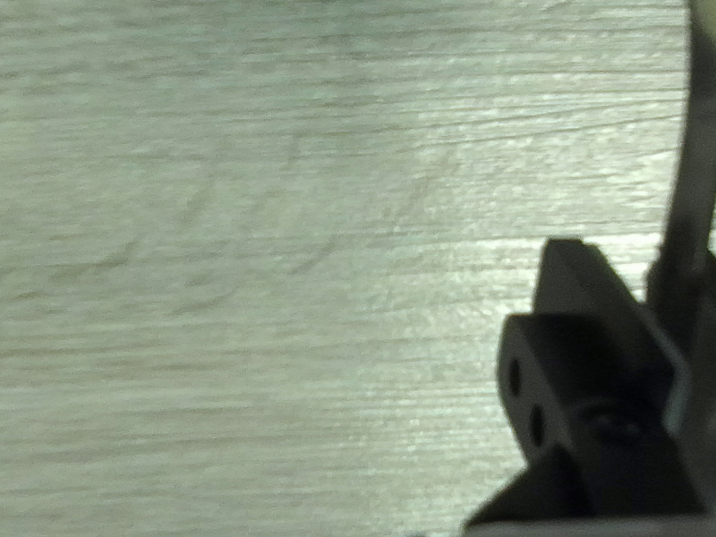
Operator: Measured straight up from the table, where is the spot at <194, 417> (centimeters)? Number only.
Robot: 0.0
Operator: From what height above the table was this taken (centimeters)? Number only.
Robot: 20.2
